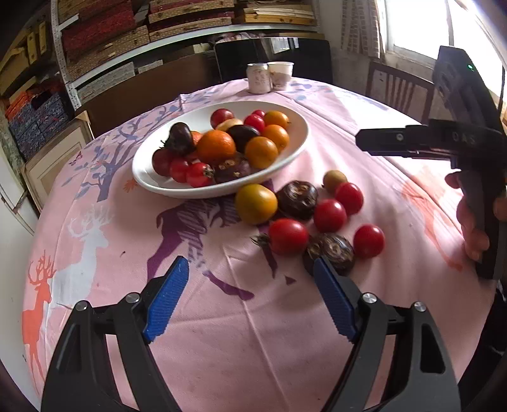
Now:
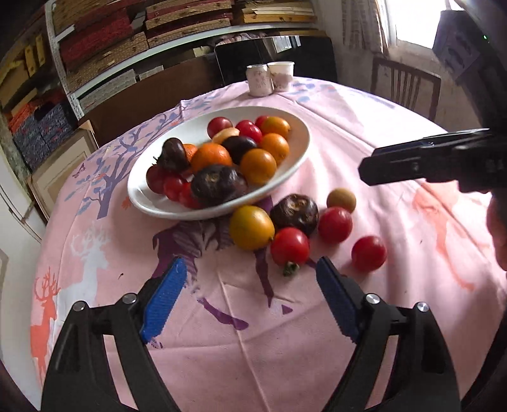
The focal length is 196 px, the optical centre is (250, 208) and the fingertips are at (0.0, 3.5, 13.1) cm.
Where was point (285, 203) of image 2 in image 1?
[288, 188]
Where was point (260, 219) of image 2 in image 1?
[265, 195]
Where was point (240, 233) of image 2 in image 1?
[245, 208]
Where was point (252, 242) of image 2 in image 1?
[256, 217]
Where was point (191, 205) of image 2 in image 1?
[197, 185]
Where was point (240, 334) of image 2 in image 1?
[246, 305]
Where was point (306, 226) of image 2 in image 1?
[309, 208]
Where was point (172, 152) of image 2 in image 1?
[179, 136]
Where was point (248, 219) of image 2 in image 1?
[253, 195]
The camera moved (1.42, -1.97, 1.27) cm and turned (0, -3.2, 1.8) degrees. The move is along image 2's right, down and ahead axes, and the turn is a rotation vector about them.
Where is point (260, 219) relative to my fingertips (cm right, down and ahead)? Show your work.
Same point in image 1: (265, 195)
Lens distortion: small
With the camera's turn undone = (265, 195) rotated by (0, 3.2, -1.8) degrees = (276, 194)
Shift in y = 194 − 219 = -25 px
Pixels from centre = 194 − 208 = -14 px
Depth = (focal length × move down − pixels from centre × move ahead) / shift = (196 × (-1.97) − (-14) × 1.27) / (-25) = (-386.12 − (-17.78)) / (-25) = -368.34 / (-25) = 14.7 cm
Right of the camera = (x − centre x) × depth / focal length = (260 − 250) × 14.7 / 196 = 0.8 cm
Down from the camera = (y − centre y) × depth / focal length = (219 − 208) × 14.7 / 196 = 0.8 cm
Offset = (right, down, depth) − fingertips = (0.8, 0.8, 14.7) − (0.0, 3.5, 13.1) = (0.8, -2.7, 1.6) cm
Is that point where the fingertips would close? no
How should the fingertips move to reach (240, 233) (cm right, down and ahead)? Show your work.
Same point in image 1: (245, 208)
Lens distortion: small
With the camera's turn undone = (245, 208) rotated by (0, 3.2, -1.8) degrees = (256, 208)
Shift in y = 208 − 233 = -25 px
Pixels from centre = 208 − 208 = 0 px
Depth = (focal length × move down − pixels from centre × move ahead) / shift = (196 × (-1.97) − 0 × 1.27) / (-25) = (-386.12 − 0) / (-25) = -386.12 / (-25) = 15.4 cm
Right of the camera = (x − centre x) × depth / focal length = (240 − 250) × 15.4 / 196 = -0.8 cm
Down from the camera = (y − centre y) × depth / focal length = (233 − 208) × 15.4 / 196 = 2.0 cm
Offset = (right, down, depth) − fingertips = (-0.8, 2.0, 15.4) − (0.0, 3.5, 13.1) = (-0.8, -1.5, 2.3) cm
Is that point where the fingertips would close? no
